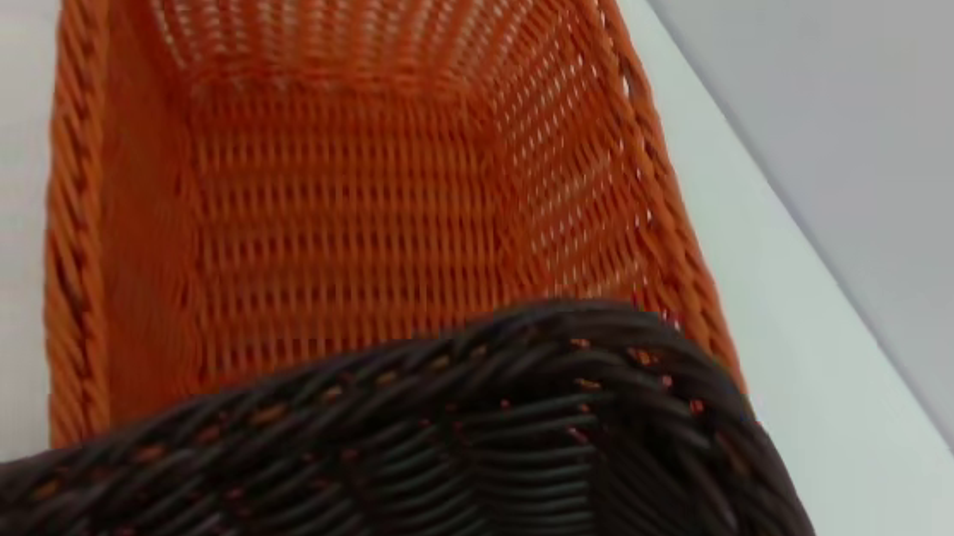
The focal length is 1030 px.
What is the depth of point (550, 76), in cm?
45.1
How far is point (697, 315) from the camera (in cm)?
34.8
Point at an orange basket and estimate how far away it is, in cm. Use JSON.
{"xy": [345, 158], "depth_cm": 43.8}
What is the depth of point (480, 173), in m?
0.46
